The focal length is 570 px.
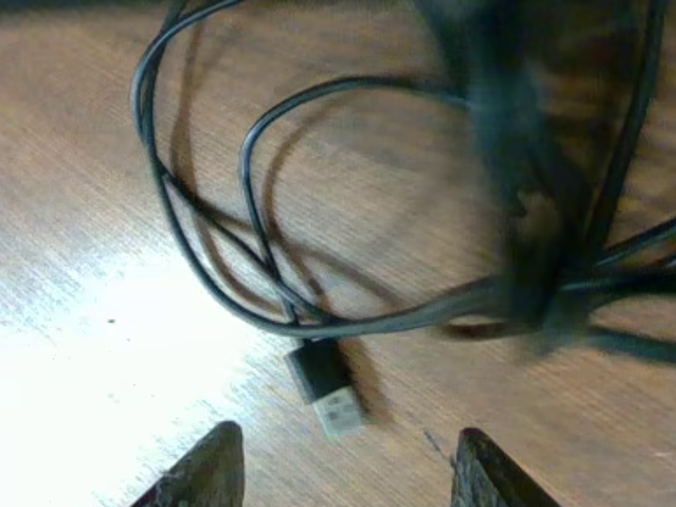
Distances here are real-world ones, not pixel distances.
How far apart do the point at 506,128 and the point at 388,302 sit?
5.9 cm

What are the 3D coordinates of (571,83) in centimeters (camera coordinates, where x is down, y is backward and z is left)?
(-4.3, -14.1, -5.9)

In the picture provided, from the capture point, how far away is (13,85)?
0.909ft

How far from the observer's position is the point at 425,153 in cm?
16.2

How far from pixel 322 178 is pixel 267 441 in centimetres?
9.0

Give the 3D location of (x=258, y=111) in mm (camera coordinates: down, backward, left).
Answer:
(-49, -195, 27)

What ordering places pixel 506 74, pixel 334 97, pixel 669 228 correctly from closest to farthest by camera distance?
pixel 669 228 < pixel 506 74 < pixel 334 97

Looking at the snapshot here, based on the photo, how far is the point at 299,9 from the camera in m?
0.186

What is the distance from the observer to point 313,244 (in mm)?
183

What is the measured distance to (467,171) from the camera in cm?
15.5

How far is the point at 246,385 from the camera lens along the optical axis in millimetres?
198

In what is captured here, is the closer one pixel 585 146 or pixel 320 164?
pixel 585 146

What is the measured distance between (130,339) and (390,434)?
4.64 inches

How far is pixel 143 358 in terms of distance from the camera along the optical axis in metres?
0.227

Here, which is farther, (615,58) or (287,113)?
(287,113)

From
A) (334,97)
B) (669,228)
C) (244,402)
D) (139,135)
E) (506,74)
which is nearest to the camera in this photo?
(669,228)

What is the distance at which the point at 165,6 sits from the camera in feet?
0.720

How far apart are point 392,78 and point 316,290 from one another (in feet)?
0.227

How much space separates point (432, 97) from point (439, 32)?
0.061ft

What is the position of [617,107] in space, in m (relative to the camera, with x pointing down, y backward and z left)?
(-0.035, -0.135, -0.068)

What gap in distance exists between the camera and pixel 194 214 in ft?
0.695

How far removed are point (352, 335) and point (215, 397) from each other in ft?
0.206

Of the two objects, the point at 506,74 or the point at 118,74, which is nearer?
the point at 506,74
